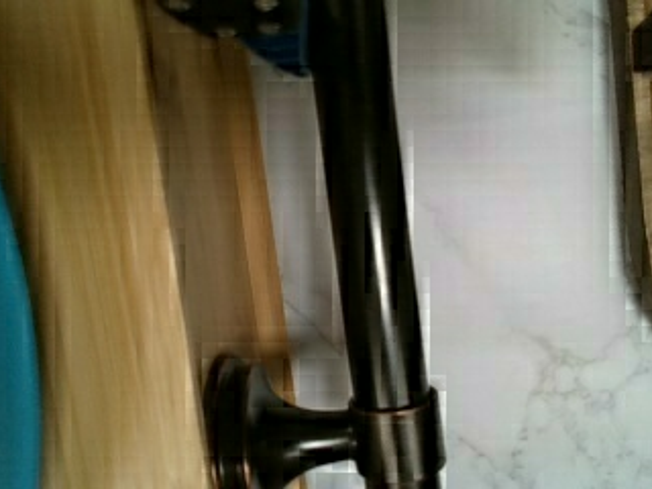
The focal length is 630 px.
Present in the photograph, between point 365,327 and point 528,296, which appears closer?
point 365,327

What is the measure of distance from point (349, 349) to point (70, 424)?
71 mm

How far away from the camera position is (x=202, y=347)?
0.159 meters

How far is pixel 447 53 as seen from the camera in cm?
24.3

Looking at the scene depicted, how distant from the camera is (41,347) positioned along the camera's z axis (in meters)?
0.128

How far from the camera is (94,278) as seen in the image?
0.126 meters

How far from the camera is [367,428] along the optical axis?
166mm

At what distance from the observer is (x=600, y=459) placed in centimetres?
25.5

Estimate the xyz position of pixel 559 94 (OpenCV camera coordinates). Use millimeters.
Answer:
(90, -58, 241)

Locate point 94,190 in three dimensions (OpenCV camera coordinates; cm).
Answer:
(-4.5, -1.1, 12.4)

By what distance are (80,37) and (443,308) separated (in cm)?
17.5

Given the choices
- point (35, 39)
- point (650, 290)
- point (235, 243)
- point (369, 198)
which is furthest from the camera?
point (650, 290)

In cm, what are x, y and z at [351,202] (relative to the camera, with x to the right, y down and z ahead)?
(0.7, -1.1, 16.2)

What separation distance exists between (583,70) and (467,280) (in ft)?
0.304

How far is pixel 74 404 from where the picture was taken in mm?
129

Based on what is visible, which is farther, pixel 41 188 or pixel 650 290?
pixel 650 290

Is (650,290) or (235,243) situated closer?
(235,243)

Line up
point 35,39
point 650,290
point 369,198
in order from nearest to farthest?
point 35,39
point 369,198
point 650,290

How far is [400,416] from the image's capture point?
16.3cm

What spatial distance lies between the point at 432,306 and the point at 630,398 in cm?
8.8

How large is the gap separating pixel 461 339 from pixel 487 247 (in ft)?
0.128

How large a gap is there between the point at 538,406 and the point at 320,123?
15.9 cm

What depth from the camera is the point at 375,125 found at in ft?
0.526
